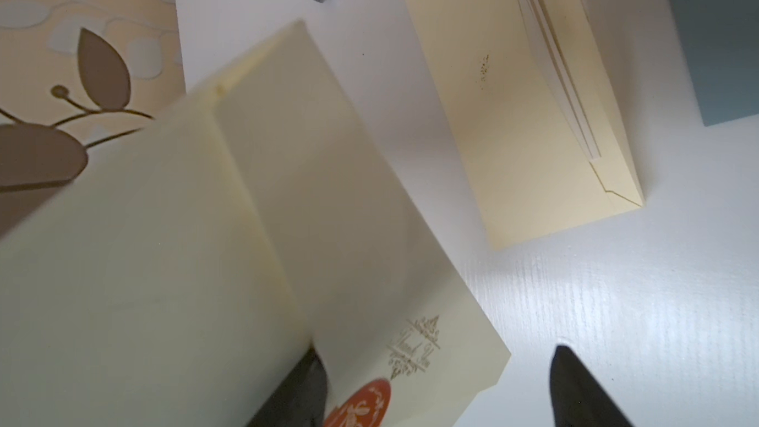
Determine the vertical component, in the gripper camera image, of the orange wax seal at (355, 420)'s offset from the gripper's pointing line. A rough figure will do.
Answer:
2cm down
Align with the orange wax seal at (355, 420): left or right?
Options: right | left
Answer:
left
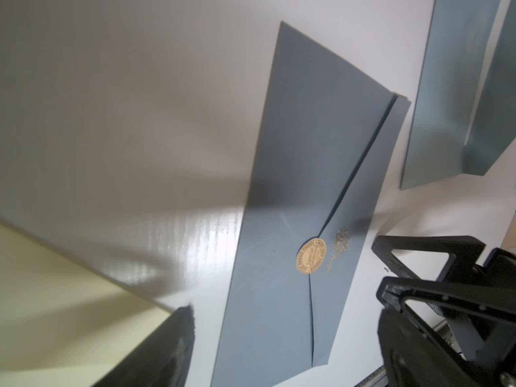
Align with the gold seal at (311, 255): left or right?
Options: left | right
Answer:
right
